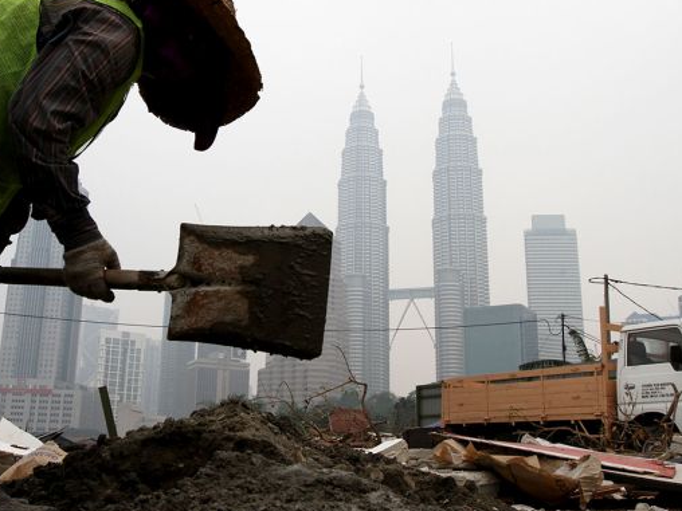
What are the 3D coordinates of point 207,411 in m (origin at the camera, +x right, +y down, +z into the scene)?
(-0.56, 0.65, 3.14)

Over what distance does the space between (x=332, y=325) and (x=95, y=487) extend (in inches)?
905

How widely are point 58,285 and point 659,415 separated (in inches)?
333

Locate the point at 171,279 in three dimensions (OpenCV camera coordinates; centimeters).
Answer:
(-57, 8, 245)

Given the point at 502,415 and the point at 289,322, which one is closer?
the point at 289,322

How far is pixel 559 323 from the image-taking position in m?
24.0

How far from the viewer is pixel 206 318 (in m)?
2.42

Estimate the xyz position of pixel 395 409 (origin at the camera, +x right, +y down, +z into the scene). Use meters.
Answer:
(1.08, 3.14, 15.65)

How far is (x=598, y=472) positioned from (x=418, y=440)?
5.78 meters

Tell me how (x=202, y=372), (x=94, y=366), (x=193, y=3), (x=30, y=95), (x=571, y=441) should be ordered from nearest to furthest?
(x=30, y=95) → (x=193, y=3) → (x=571, y=441) → (x=202, y=372) → (x=94, y=366)

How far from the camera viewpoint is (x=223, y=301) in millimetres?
2447

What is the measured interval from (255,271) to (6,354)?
38.1 m

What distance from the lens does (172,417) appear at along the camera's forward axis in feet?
9.43

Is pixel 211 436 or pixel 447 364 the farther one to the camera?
pixel 447 364

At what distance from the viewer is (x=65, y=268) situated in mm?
2323

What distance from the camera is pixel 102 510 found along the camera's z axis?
85.3 inches

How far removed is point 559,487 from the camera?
4249 mm

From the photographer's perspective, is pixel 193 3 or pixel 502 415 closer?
pixel 193 3

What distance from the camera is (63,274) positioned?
2.36m

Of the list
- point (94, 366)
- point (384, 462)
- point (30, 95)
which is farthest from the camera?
point (94, 366)

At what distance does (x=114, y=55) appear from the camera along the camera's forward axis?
224 centimetres

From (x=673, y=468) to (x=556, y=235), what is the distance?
61.6m

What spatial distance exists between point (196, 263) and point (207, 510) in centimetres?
85
